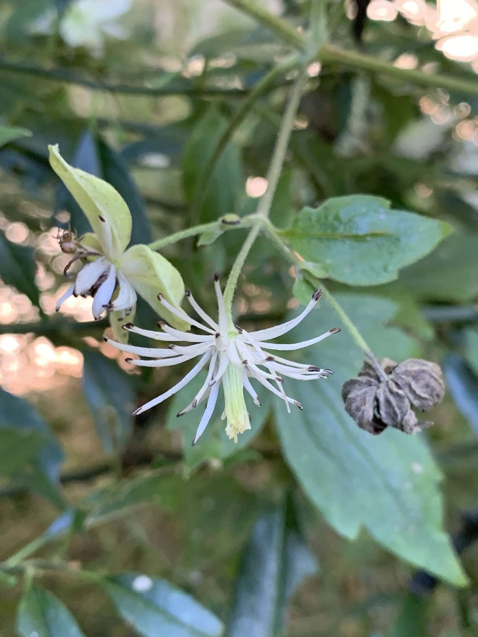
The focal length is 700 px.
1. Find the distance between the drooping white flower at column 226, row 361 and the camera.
About 0.07 m.
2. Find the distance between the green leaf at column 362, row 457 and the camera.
About 0.10 m.
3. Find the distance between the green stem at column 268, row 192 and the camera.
About 0.08 m.
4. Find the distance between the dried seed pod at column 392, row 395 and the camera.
About 0.07 m.
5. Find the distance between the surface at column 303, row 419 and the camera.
About 0.11 m.
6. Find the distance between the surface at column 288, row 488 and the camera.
About 0.14 m.
